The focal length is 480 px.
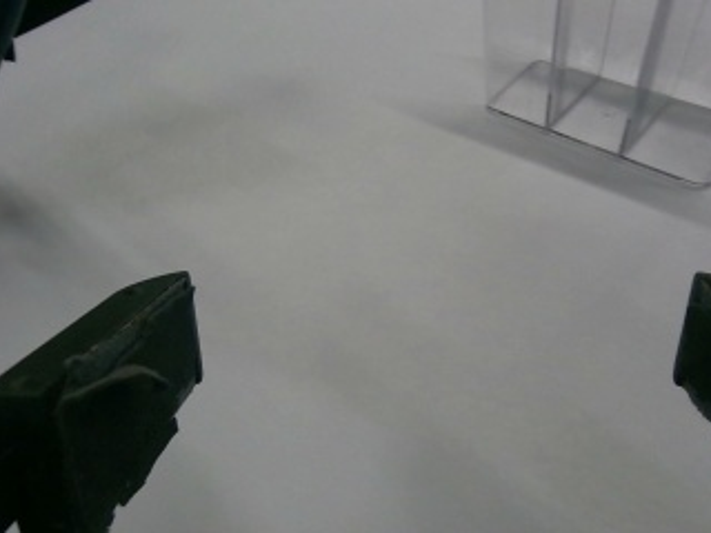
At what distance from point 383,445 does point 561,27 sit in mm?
194

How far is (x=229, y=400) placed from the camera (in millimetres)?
206

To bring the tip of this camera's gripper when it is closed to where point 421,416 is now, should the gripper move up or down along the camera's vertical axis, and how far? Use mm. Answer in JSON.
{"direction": "down", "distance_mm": 51}

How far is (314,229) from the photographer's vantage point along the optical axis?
25.4 cm

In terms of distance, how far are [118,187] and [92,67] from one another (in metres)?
0.18

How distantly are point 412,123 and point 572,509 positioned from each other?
0.715 ft

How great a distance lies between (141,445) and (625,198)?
0.23m

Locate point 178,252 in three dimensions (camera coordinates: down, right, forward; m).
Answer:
(-0.008, -0.094, 0.267)

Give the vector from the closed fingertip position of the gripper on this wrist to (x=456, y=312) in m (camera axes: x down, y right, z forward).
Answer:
(0.013, 0.027, 0.095)

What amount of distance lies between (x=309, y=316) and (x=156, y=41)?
332 mm

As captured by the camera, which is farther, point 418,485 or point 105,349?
point 418,485

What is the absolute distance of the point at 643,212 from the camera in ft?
0.70

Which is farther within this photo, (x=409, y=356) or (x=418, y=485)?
(x=409, y=356)

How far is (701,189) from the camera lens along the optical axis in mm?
215

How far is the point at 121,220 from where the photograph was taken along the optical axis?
0.29 metres

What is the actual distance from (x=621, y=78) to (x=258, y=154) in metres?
0.20

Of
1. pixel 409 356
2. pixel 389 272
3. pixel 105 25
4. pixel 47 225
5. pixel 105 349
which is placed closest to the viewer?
pixel 105 349

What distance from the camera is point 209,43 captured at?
40.5 cm

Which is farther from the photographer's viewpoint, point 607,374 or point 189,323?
point 607,374

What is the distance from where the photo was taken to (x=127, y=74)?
1.317 ft

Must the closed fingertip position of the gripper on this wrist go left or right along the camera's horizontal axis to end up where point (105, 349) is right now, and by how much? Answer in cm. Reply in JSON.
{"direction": "left", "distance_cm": 5.0}

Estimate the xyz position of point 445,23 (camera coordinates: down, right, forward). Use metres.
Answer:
(-0.179, 0.066, 0.350)

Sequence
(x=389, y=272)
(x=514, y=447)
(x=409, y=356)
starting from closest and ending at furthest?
1. (x=514, y=447)
2. (x=409, y=356)
3. (x=389, y=272)

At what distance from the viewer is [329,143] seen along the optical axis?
11.59 inches

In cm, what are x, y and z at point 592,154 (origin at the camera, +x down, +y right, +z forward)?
(-5.9, 12.3, 24.3)

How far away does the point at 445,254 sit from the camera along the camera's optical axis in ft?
0.74

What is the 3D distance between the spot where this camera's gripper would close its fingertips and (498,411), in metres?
0.09
